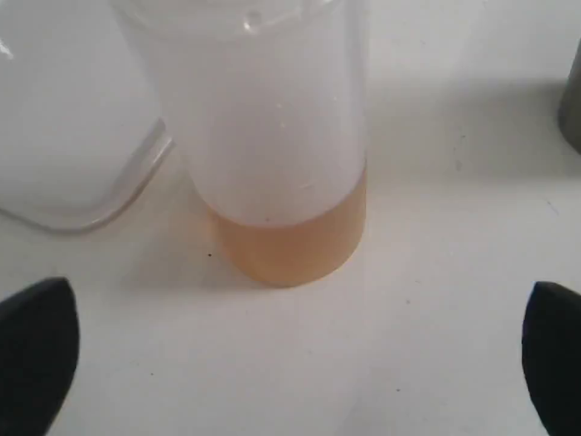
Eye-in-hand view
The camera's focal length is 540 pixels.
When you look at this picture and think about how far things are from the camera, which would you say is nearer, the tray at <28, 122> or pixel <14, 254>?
Going with pixel <14, 254>.
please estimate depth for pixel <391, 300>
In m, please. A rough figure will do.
Estimated at 0.24 m.
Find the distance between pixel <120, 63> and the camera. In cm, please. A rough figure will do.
The camera is 32 cm from pixel <120, 63>.
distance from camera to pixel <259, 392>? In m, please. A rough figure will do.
Around 0.22 m.
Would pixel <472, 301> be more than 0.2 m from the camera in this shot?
yes
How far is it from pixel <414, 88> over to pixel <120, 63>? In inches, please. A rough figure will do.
That's roughly 7 in.
